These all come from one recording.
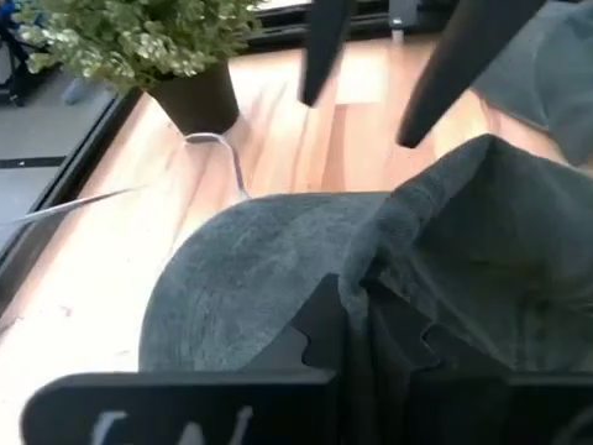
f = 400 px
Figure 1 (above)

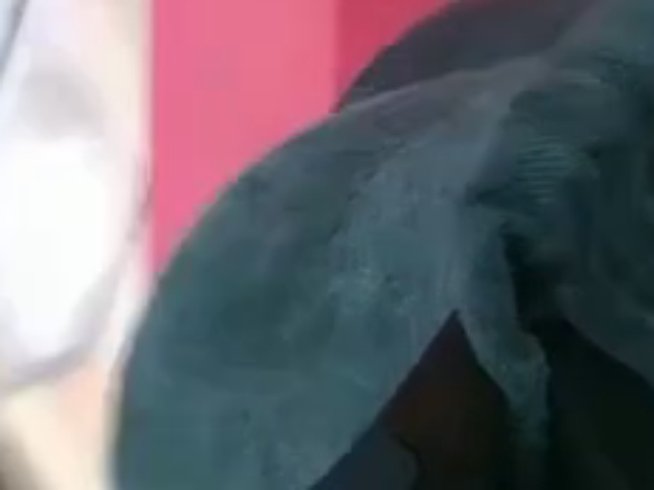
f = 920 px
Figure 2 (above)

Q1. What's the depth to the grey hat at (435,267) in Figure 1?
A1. Looks like 14.8 centimeters.

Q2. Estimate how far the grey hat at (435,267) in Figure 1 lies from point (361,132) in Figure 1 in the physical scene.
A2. Best guess: 25.2 centimeters.

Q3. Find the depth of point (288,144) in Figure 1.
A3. Roughly 39.3 centimeters from the viewpoint.

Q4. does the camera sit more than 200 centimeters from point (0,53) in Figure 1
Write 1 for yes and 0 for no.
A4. 1

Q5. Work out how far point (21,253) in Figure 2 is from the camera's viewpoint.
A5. Close to 35.0 centimeters.

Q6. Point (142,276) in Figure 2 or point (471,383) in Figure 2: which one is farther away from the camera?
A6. That would be point (142,276) in Figure 2.

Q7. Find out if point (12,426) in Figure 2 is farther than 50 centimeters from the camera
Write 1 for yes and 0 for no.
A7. 0

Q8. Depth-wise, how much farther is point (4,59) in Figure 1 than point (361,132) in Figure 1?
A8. About 237.1 centimeters further away.

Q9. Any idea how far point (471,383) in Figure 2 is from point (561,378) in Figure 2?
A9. About 0.8 centimeters apart.

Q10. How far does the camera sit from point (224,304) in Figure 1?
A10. Roughly 14.7 centimeters.

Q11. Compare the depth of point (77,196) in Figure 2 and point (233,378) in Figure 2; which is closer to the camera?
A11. Point (233,378) in Figure 2 is closer.

